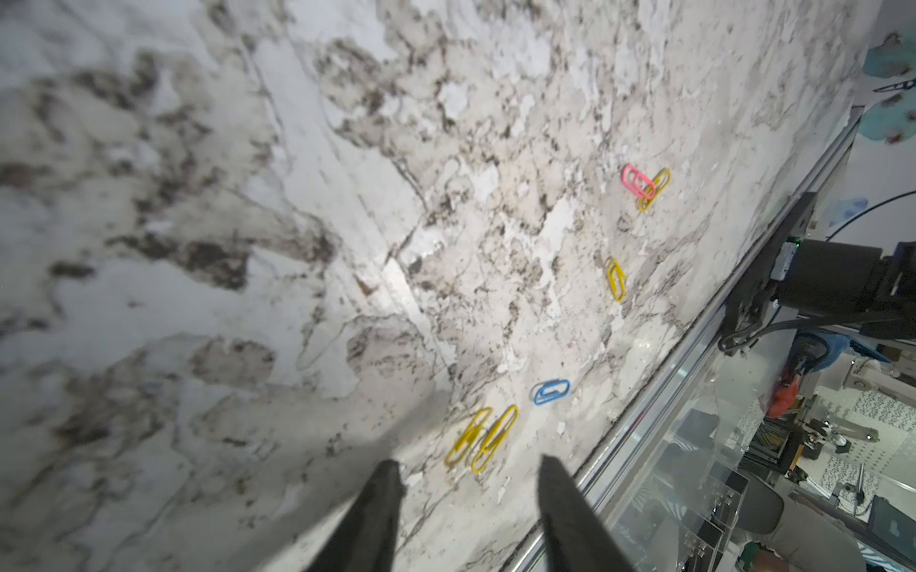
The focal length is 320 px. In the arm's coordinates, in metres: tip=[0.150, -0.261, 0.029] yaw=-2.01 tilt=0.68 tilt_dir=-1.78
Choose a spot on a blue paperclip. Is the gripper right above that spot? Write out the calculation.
Blue paperclip: pixel (551, 392)
Where the gripper would land: (430, 436)
Error right in the image ~ 0.065 m
Error up in the image ~ -0.011 m (measured parallel to the ground, though from here the point appears above the landing spot)
Image right, in the arm's axes = (cos(yaw), sin(yaw)) = (cos(-2.01), sin(-2.01)) = (-0.425, -0.905)
Image up, in the arm's axes = (-sin(yaw), cos(yaw)) = (0.905, -0.425)
Move = error right * image right + error up * image up = 0.065 * (-0.425, -0.905) + (-0.011) * (0.905, -0.425) = (-0.038, -0.054) m
Target = tip + move = (0.150, -0.261) + (-0.038, -0.054) = (0.112, -0.315) m
Distance to move = sqrt((-0.038)**2 + (-0.054)**2) = 0.066 m
Lined up (within 0.02 m)? 0.066 >= 0.02, so no
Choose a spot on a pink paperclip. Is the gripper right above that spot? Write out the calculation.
Pink paperclip: pixel (634, 177)
Where the gripper would land: (430, 436)
Error right in the image ~ 0.105 m
Error up in the image ~ 0.077 m
Image right, in the arm's axes = (cos(yaw), sin(yaw)) = (cos(-2.01), sin(-2.01)) = (-0.425, -0.905)
Image up, in the arm's axes = (-sin(yaw), cos(yaw)) = (0.905, -0.425)
Move = error right * image right + error up * image up = 0.105 * (-0.425, -0.905) + 0.077 * (0.905, -0.425) = (0.025, -0.128) m
Target = tip + move = (0.150, -0.261) + (0.025, -0.128) = (0.175, -0.389) m
Distance to move = sqrt(0.025**2 + (-0.128)**2) = 0.130 m
Lined up (within 0.02 m)? 0.130 >= 0.02, so no
